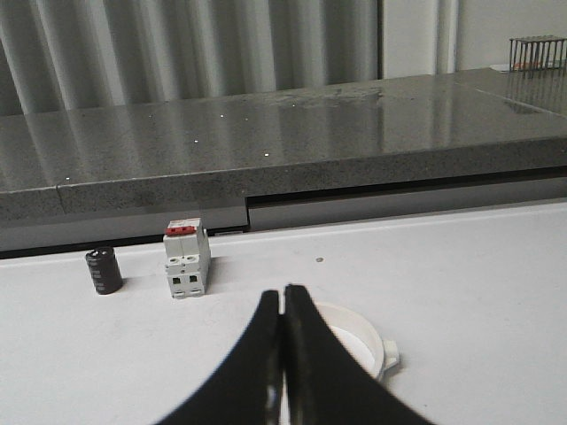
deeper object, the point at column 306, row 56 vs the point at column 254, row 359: the point at column 306, row 56
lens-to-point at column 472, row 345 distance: 37 cm
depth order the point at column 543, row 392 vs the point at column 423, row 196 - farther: the point at column 423, row 196
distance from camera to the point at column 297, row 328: 9 cm
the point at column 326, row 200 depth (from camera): 59 cm
